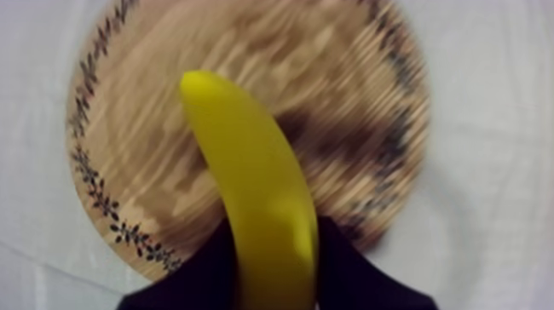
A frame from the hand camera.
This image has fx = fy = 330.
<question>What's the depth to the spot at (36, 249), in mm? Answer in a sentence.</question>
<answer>Measured from the camera, the spot at (36, 249) is 264 mm away.</answer>
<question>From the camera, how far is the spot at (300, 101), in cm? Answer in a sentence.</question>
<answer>From the lens, the spot at (300, 101) is about 24.2 cm away.</answer>
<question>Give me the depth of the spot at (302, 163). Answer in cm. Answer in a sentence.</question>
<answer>Seen from the camera, the spot at (302, 163) lies at a depth of 24.0 cm.</answer>
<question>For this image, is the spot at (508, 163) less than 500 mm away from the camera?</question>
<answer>Yep</answer>
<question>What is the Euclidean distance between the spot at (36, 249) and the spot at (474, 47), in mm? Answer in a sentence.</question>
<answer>As the crow flies, the spot at (36, 249) to the spot at (474, 47) is 458 mm.</answer>
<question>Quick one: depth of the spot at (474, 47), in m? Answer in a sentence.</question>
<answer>The spot at (474, 47) is at a depth of 0.236 m.</answer>
